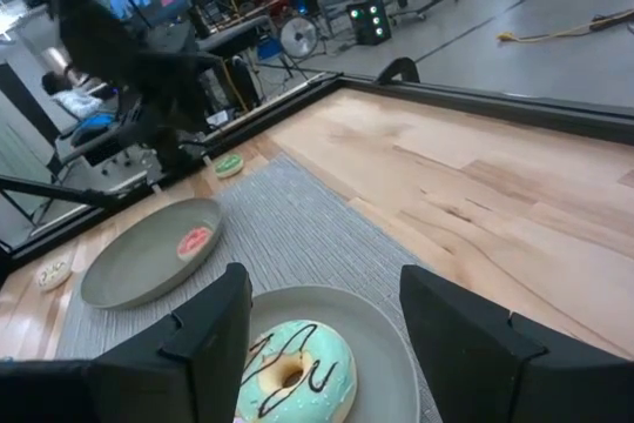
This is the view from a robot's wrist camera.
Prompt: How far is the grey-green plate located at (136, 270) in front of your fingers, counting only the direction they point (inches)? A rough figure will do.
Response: 13

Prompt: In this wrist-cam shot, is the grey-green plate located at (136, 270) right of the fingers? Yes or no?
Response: No

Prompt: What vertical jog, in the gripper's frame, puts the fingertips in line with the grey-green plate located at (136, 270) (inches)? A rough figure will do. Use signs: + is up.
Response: -7

